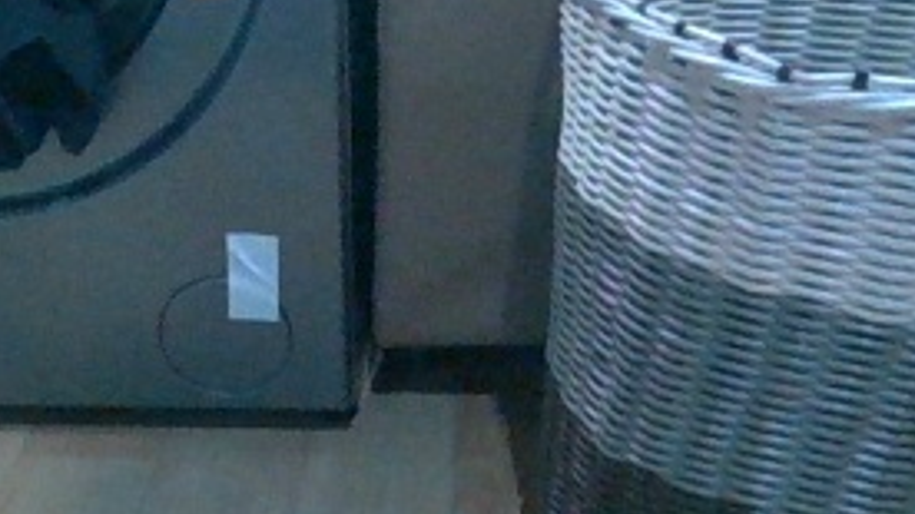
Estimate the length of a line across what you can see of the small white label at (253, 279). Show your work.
Actual span ≈ 7.6 cm
Edge pixels: (253, 233), (253, 320)
Span in the image = 320 − 233 = 87 px
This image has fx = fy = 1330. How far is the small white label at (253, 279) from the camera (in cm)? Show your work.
Distance from the camera = focal length × actual span / span in the image = 1330 × 7.6 / 87 = 116.2 cm
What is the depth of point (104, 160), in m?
1.06
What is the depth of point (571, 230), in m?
0.83
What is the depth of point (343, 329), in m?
1.13
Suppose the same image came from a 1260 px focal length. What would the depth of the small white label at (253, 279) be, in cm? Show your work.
Distance from the camera = focal length × actual span / span in the image = 1260 × 7.6 / 87 = 110.1 cm
